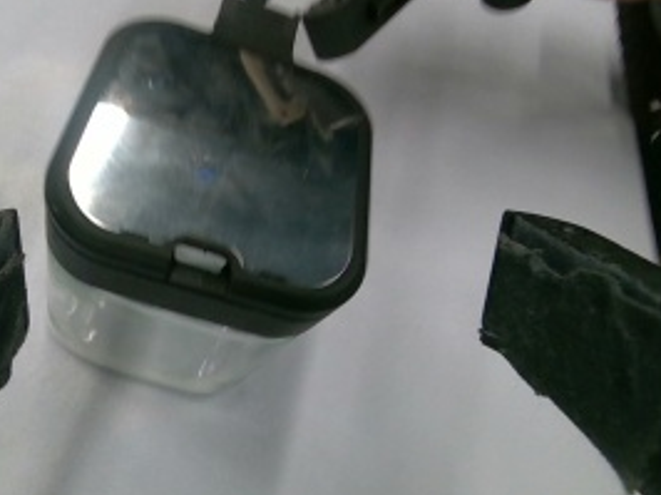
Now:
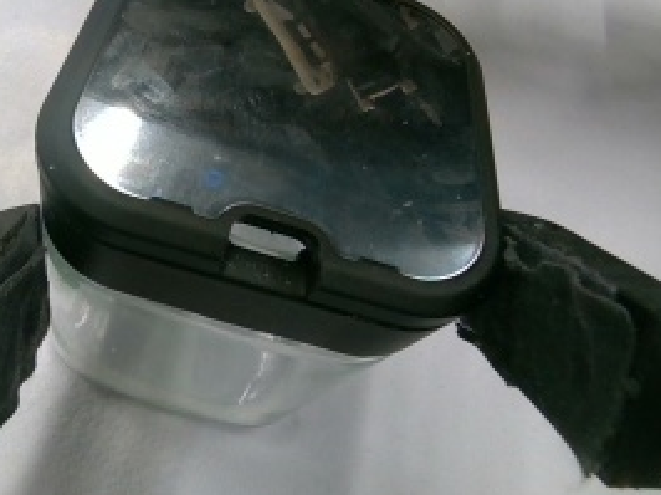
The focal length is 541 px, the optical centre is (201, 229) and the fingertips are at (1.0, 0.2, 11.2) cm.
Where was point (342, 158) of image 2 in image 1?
[256, 201]
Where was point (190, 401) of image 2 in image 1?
[156, 373]
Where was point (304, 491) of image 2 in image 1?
[245, 447]
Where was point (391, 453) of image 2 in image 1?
[319, 420]
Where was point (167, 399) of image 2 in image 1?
[138, 371]
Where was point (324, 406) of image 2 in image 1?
[266, 381]
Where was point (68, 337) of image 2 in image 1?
[62, 321]
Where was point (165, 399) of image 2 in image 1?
[136, 371]
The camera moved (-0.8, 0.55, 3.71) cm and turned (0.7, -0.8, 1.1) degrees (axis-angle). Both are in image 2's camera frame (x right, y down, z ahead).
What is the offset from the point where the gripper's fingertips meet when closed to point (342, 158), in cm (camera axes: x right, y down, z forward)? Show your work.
Same point in image 1: (256, 201)
Lens distortion: small
With the camera's turn undone = (256, 201) rotated by (-0.7, 0.8, -1.1) degrees = (263, 206)
Disparity in x = 263 - 342 = -79 px
Pixels from centre = 263 - 201 = 62 px
Depth = (focal length * move right - pixels from centre * move ahead) / disparity = (541 * (-0.8) - 62 * 3.71) / (-79) = (-432.8 - 230.02) / (-79) = -662.82 / (-79) = 8.4 cm
Right of the camera = (x - centre x) * depth / focal length = (342 - 201) * 8.4 / 541 = 2.2 cm
Down from the camera = (y - centre y) * depth / focal length = (158 - 229) * 8.4 / 541 = -1.1 cm
Offset = (right, down, depth) - fingertips = (2.2, -1.1, 8.4) - (1.0, 0.2, 11.2) = (1.2, -1.3, -2.8) cm
Would the fingertips close on that exact spot? no
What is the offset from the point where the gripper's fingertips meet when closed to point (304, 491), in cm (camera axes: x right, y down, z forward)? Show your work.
Same point in image 1: (245, 447)
Lens distortion: small
With the camera's turn undone = (245, 447) rotated by (-0.7, 0.8, -1.1) degrees = (257, 454)
Disparity in x = 257 - 304 = -47 px
Pixels from centre = 257 - 201 = 56 px
Depth = (focal length * move right - pixels from centre * move ahead) / disparity = (541 * (-0.8) - 56 * 3.71) / (-47) = (-432.8 - 207.76) / (-47) = -640.56 / (-47) = 13.6 cm
Right of the camera = (x - centre x) * depth / focal length = (304 - 201) * 13.6 / 541 = 2.6 cm
Down from the camera = (y - centre y) * depth / focal length = (491 - 229) * 13.6 / 541 = 6.6 cm
Offset = (right, down, depth) - fingertips = (2.6, 6.6, 13.6) - (1.0, 0.2, 11.2) = (1.6, 6.4, 2.4) cm
Would the fingertips close on that exact spot? no
